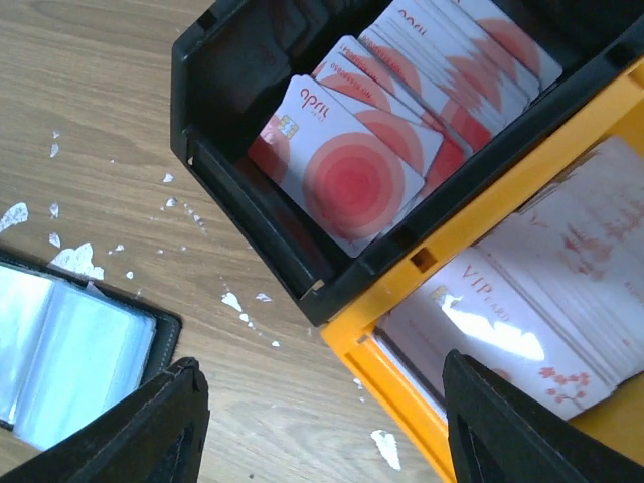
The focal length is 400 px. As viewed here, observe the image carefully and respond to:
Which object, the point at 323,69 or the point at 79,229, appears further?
the point at 79,229

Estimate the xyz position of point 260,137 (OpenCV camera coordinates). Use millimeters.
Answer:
(-35, -58, 214)

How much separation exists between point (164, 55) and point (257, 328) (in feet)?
0.576

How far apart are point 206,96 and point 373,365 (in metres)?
0.141

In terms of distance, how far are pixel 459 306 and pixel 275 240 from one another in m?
0.093

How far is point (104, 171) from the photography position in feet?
0.803

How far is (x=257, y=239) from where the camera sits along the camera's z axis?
188 mm

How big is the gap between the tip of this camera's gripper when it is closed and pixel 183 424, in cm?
3.3

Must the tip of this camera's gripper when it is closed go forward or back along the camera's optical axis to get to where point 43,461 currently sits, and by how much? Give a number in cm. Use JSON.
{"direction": "back", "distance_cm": 4.2}

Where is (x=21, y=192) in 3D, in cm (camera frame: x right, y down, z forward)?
(-19.8, -3.3, 25.5)

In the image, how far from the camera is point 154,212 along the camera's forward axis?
23.7cm

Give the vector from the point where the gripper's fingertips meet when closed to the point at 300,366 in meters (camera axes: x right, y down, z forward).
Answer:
(-0.013, 0.035, 0.121)

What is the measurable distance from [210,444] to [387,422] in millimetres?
102

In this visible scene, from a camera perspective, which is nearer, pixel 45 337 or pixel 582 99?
pixel 582 99

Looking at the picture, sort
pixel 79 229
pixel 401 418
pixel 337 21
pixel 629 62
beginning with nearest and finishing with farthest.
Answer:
pixel 629 62 → pixel 401 418 → pixel 337 21 → pixel 79 229

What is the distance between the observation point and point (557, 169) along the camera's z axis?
126 mm

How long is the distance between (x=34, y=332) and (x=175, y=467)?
0.721 ft

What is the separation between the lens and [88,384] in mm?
226

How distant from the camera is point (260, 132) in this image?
8.60 inches

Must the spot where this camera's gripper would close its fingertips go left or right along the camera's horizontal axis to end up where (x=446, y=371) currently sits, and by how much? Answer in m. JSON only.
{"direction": "right", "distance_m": 0.030}

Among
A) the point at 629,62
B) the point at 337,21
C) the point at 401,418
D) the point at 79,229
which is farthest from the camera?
the point at 79,229

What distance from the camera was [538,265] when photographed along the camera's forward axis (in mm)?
179

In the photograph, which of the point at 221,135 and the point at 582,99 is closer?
the point at 582,99

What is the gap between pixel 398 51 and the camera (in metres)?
0.197

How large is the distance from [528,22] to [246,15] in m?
0.135

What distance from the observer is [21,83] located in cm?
25.9

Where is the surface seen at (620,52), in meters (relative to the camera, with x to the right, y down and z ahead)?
(0.094, -0.060, 0.123)
